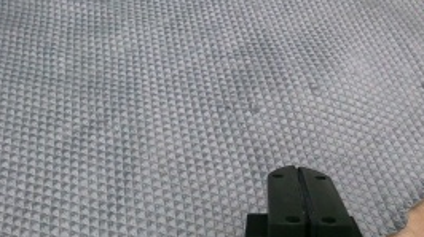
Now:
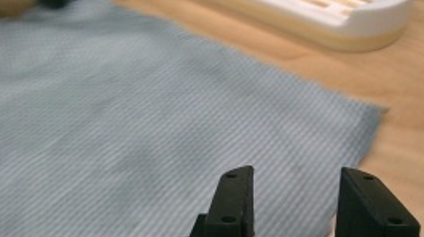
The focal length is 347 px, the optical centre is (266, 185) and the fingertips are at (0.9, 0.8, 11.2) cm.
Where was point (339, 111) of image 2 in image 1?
out of view
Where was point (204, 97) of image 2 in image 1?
[327, 1]
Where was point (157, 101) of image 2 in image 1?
out of view
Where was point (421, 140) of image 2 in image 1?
out of view
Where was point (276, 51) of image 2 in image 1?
out of view
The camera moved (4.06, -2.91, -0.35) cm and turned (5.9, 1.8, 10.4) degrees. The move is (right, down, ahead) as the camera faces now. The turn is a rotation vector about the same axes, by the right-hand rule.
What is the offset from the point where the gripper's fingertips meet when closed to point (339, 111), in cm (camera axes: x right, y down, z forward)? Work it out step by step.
Match in image 1: out of view, so can't triangulate
Depth by eye ≈ 16.8 cm
Right of the camera = (x − centre x) × depth ÷ focal length = (339 − 266) × 16.8 ÷ 347 = 3.5 cm
Down from the camera = (y − centre y) × depth ÷ focal length = (111 − 185) × 16.8 ÷ 347 = -3.6 cm
From the fingertips = (right, down, depth) − fingertips = (3.5, -3.6, 16.8) − (0.9, 0.8, 11.2) = (2.6, -4.4, 5.6) cm
Between the fingers? no
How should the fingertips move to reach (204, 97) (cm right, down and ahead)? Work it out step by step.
Match in image 1: (327, 1)
Lens distortion: small
Corrected for the turn = (327, 1) rotated by (-5.9, -1.8, -10.4) degrees = (284, 38)
Parallax in x = 284 − 204 = 80 px
Pixels from centre = 284 − 266 = 18 px
Depth = (focal length × move right − pixels from centre × move ahead) ÷ parallax = (347 × 4.06 − 18 × (-0.35)) ÷ 80 = (1408.82 − (-6.3)) ÷ 80 = 1415.12 ÷ 80 = 17.7 cm
Right of the camera = (x − centre x) × depth ÷ focal length = (204 − 266) × 17.7 ÷ 347 = -3.2 cm
Down from the camera = (y − centre y) × depth ÷ focal length = (97 − 185) × 17.7 ÷ 347 = -4.5 cm
From the fingertips = (right, down, depth) − fingertips = (-3.2, -4.5, 17.7) − (0.9, 0.8, 11.2) = (-4.1, -5.3, 6.5) cm
Between the fingers? no
